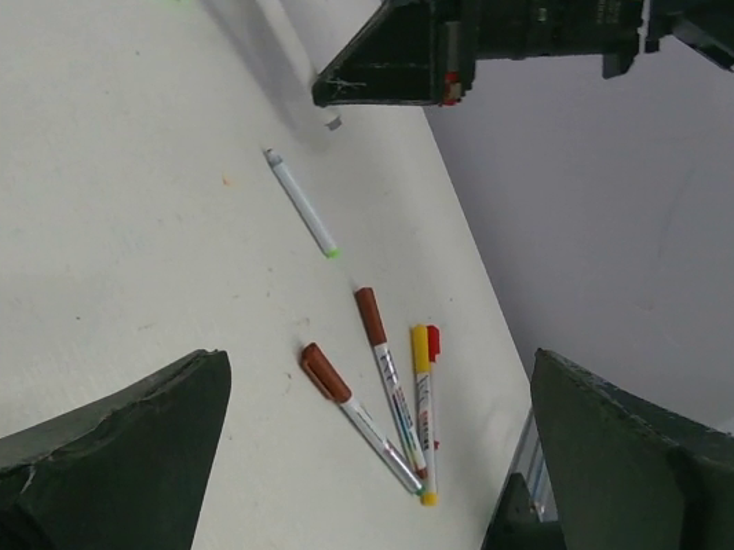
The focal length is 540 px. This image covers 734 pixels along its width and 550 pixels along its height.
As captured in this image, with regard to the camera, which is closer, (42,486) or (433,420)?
(42,486)

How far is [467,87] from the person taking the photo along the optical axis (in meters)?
0.34

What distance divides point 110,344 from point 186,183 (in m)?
0.10

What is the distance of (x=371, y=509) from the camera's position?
1.059ft

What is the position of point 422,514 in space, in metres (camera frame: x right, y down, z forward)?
(0.039, 0.168, 0.369)

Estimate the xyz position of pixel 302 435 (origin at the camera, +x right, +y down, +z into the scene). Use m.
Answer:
(-0.035, 0.088, 0.294)

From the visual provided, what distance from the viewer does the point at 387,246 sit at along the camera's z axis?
46.0 centimetres

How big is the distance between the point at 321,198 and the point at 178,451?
0.30m

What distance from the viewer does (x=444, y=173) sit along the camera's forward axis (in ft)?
2.16

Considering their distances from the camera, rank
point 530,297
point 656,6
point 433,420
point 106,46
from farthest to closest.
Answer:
point 530,297 > point 433,420 > point 656,6 > point 106,46

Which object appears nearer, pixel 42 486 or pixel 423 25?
pixel 42 486

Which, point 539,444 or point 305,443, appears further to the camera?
point 539,444

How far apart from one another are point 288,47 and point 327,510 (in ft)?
1.10

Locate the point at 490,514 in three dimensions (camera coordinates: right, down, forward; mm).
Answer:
(110, 213, 466)

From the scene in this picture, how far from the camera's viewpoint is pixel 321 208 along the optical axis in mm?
390

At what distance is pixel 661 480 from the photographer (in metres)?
0.08

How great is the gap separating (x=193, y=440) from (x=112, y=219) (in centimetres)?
14.8

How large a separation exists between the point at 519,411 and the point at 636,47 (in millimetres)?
416

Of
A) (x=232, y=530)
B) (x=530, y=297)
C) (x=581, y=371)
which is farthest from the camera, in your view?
(x=530, y=297)

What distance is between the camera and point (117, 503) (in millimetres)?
88

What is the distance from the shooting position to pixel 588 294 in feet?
2.23

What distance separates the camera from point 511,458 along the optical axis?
21.54 inches

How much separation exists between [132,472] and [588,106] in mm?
659
